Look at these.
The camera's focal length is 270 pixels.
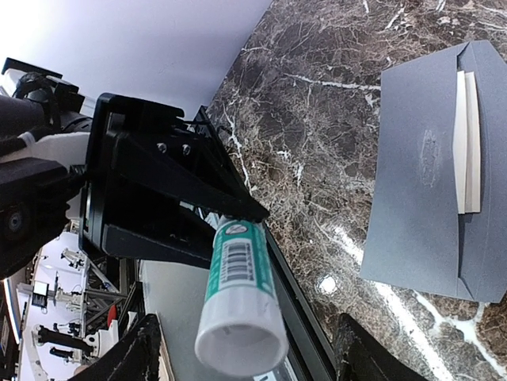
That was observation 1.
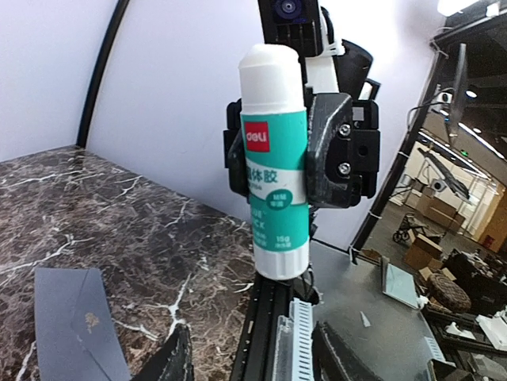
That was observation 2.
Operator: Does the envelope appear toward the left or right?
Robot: left
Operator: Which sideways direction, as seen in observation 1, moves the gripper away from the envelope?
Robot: left
